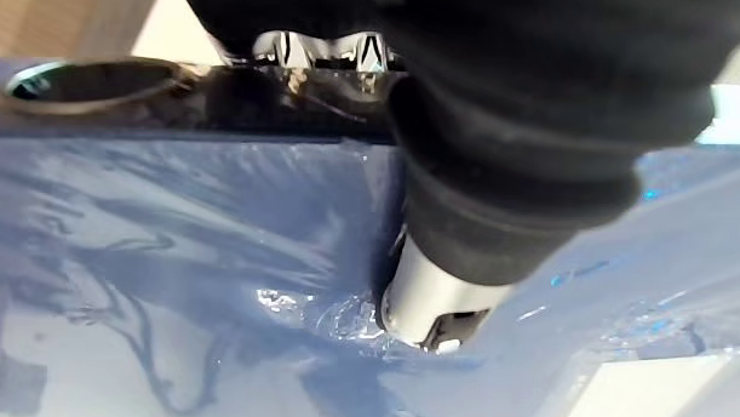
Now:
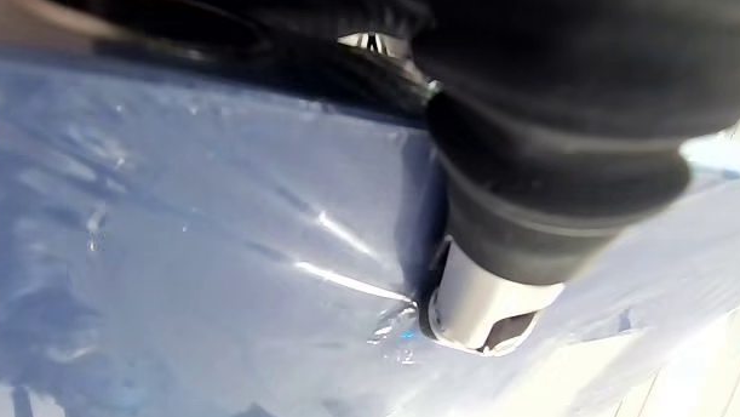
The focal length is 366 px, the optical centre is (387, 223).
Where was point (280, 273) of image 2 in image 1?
moved
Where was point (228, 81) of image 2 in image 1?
moved
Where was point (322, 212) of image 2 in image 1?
moved
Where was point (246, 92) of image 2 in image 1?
moved
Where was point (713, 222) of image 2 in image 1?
out of view
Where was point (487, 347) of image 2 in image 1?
on the gripper
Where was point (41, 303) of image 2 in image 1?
out of view
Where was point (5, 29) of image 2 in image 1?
out of view
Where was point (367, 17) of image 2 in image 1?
on the gripper
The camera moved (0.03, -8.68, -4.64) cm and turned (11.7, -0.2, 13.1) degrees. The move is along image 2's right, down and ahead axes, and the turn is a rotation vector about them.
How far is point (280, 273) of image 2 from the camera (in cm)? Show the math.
Same point in image 1: it moved, so can't triangulate
Estimated depth ≈ 8.3 cm
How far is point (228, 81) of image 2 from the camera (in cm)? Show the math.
Same point in image 1: it moved, so can't triangulate
Estimated depth ≈ 6.0 cm
